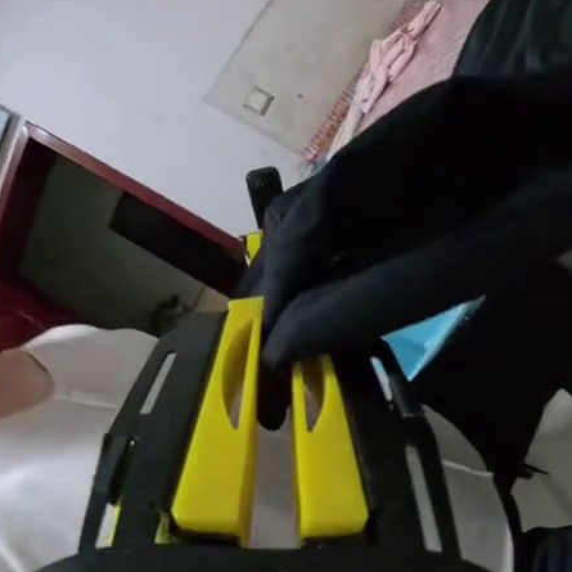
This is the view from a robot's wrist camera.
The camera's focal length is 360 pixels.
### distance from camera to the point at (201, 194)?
About 1692 mm

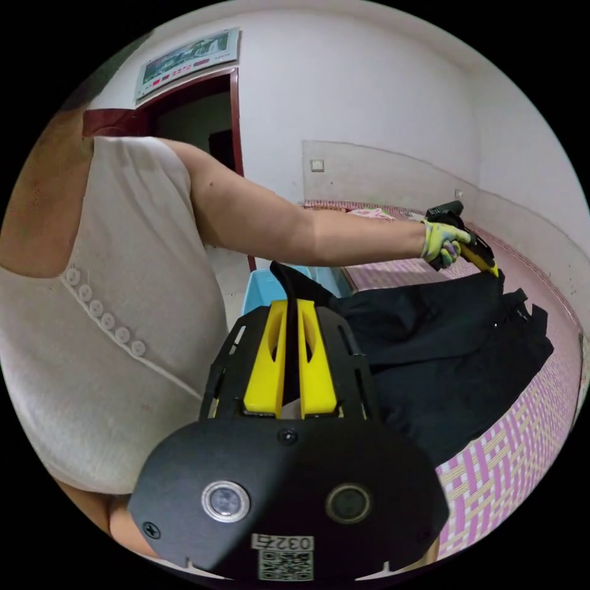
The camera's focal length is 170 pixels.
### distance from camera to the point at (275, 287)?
About 1350 mm

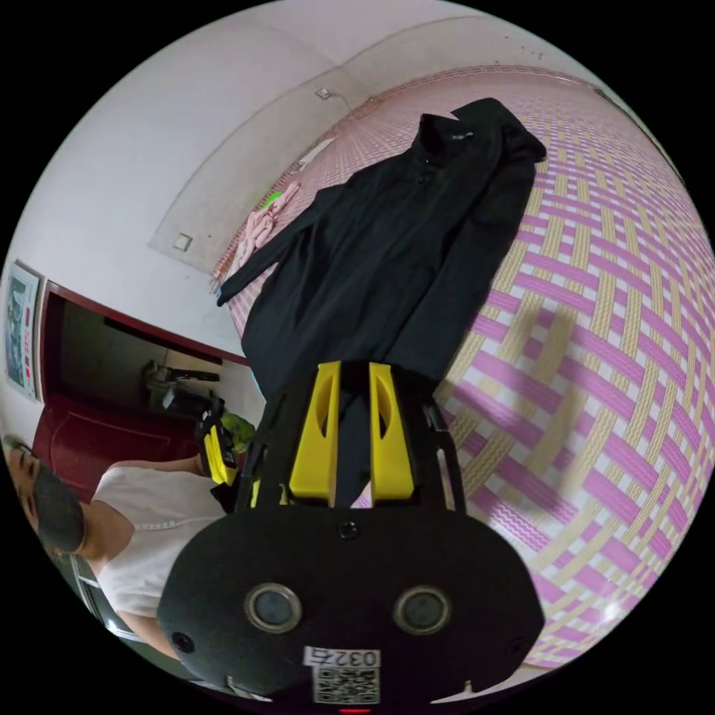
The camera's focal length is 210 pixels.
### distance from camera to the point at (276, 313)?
About 367 mm

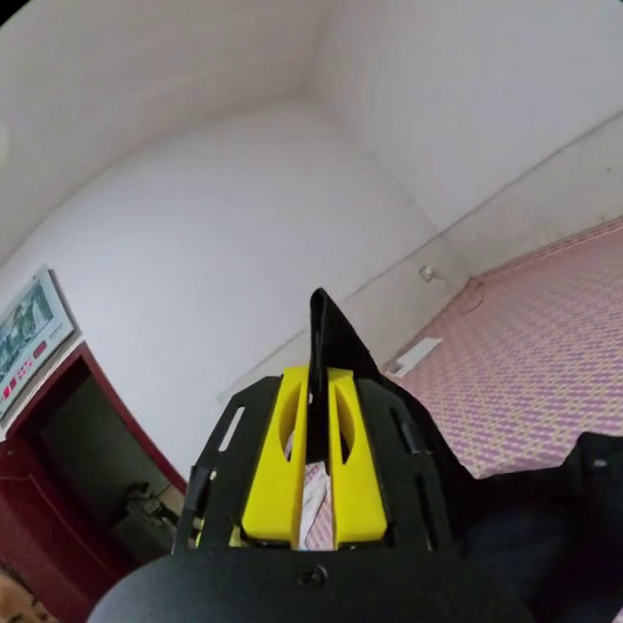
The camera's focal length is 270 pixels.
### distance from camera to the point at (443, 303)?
About 1932 mm

